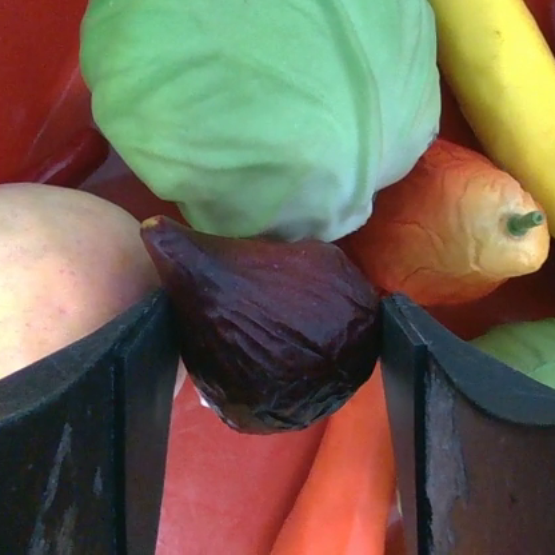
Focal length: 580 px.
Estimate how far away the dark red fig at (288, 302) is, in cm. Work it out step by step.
True size ≈ 4.4 cm
Opposite edges: (180, 338), (365, 278)
Apparent size = sqrt((365 - 180)^2 + (338 - 278)^2) = 194 px
Distance from the camera = focal length * true size / apparent size = 580 * 4.4 / 194 = 13.2 cm
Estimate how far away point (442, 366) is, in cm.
9.0
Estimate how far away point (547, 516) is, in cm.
4.9
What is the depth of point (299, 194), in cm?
13.9
